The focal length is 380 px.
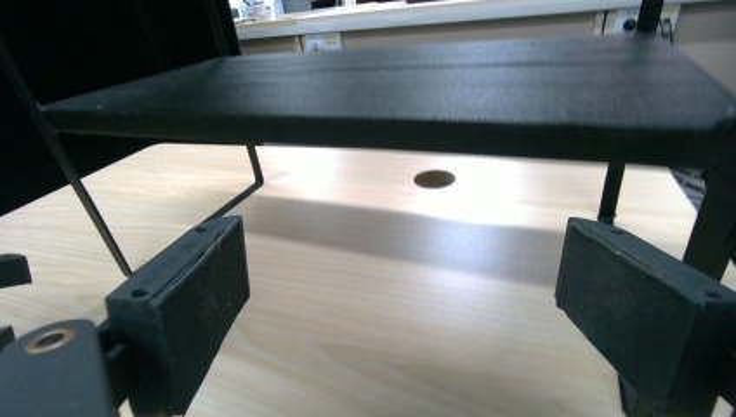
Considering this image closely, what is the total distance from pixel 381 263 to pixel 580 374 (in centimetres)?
14.5

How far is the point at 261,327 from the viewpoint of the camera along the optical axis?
24.5 cm

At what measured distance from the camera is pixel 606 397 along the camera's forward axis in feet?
0.603

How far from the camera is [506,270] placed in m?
0.270

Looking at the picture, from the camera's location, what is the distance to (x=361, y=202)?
0.367 meters

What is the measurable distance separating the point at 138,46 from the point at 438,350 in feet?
4.292

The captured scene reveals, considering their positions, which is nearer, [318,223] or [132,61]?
[318,223]

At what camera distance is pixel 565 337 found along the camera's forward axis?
21.7 cm

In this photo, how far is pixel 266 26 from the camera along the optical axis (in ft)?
4.929

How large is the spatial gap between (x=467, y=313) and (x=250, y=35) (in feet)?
5.274

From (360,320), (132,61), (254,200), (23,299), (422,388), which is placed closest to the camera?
(422,388)

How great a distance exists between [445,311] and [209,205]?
0.269 metres

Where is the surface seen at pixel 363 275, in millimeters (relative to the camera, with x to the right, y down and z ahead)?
(-3, 50, 280)

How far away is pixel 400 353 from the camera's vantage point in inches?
8.59

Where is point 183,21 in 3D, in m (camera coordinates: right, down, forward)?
(-0.564, -0.571, 1.148)

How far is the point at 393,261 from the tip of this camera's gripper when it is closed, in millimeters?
181

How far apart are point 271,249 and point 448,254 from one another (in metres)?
0.145

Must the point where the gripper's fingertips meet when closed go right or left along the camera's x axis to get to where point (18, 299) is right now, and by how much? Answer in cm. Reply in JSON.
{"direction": "left", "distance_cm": 28.3}

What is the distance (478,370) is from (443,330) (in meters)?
0.032

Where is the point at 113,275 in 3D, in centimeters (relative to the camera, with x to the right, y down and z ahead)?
(-20.7, 5.5, 30.5)

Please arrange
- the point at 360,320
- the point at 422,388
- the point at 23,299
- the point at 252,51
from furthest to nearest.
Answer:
the point at 252,51, the point at 23,299, the point at 360,320, the point at 422,388

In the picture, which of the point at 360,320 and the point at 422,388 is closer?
the point at 422,388

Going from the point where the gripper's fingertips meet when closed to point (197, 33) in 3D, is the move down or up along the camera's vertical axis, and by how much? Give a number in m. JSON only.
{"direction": "up", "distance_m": 0.551}

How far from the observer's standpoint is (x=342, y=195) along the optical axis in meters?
0.381

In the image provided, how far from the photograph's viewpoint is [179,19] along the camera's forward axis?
45.06 inches

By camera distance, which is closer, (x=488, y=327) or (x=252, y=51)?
(x=488, y=327)

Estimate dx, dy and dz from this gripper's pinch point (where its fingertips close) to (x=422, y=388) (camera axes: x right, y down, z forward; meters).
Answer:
(0.020, 0.088, 0.086)
